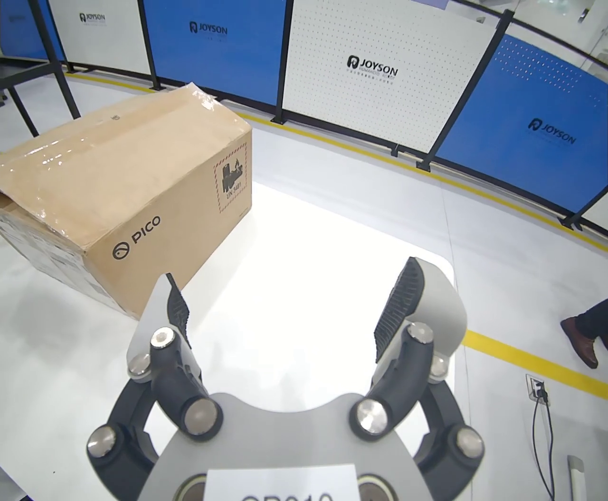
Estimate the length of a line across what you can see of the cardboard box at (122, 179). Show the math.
Real size ≈ 25.6 cm
Opposite edges: (60, 126), (210, 254)
Apparent size = √((210 − 60)² + (254 − 126)²) = 197 px
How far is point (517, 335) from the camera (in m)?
1.189
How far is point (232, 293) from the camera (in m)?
0.348
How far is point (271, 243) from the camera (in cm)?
41.9
